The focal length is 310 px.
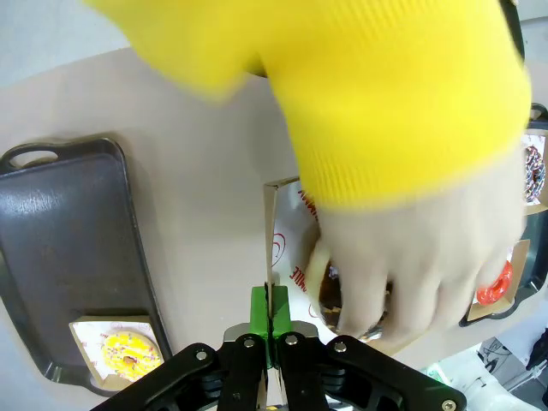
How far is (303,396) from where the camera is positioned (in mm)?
75

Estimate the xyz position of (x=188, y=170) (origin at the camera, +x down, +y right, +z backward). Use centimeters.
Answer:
(-4.6, -10.1, -35.5)

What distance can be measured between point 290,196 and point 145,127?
0.883 feet

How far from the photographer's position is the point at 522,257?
437 mm

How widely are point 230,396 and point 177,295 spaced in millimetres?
352

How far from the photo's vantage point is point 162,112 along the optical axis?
13.07 inches

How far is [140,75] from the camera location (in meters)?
0.316

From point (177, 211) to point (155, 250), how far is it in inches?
2.43

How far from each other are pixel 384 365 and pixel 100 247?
1.251ft

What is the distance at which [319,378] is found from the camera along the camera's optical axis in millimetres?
82

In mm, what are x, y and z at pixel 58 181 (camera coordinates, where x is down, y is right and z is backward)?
(-37, -277, -330)

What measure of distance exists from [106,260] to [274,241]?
1.062ft

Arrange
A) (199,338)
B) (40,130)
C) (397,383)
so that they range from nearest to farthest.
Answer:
(397,383), (40,130), (199,338)

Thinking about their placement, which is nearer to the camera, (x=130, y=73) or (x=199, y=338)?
(x=130, y=73)

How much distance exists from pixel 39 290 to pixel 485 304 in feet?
2.460

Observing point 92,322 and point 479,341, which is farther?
point 479,341

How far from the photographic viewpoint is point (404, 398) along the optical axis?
2.82 inches

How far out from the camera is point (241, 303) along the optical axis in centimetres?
41.7

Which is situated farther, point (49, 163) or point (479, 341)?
point (479, 341)

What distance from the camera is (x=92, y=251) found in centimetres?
36.2

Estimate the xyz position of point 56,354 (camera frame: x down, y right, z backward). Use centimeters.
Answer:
(25.3, -38.1, -40.4)

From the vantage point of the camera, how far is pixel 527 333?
1421mm

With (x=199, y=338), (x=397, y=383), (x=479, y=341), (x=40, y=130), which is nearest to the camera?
(x=397, y=383)
